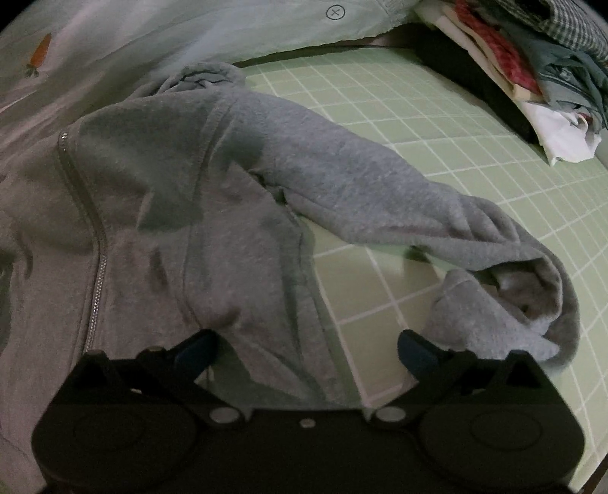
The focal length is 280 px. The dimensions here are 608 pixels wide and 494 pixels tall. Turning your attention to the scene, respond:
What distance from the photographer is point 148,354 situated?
3.13 inches

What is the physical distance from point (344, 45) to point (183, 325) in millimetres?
539

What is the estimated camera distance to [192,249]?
16.1 cm

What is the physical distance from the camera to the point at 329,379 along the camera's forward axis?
13.2 cm

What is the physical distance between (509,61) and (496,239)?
27.4 cm

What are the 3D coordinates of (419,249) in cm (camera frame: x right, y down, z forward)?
(7.4, -1.0, 18.2)

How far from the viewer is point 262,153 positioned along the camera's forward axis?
0.637ft

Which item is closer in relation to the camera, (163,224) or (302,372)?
(302,372)

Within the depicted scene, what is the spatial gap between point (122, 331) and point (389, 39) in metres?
0.621

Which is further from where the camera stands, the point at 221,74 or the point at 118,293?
the point at 221,74

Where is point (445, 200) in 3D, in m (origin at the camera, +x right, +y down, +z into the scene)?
(0.093, -0.044, 0.175)

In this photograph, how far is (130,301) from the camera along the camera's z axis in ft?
0.500

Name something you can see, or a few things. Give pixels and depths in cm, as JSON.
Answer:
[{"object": "grey zip hoodie", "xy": [212, 212], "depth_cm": 17.6}, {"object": "green checked mat", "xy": [436, 125], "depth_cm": 27.0}]

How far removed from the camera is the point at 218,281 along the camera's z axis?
0.488ft

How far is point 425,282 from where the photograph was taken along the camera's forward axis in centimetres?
17.1

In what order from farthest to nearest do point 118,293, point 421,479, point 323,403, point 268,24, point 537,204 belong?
point 268,24, point 537,204, point 118,293, point 323,403, point 421,479

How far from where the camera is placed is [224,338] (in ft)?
0.442

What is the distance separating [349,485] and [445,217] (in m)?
0.175
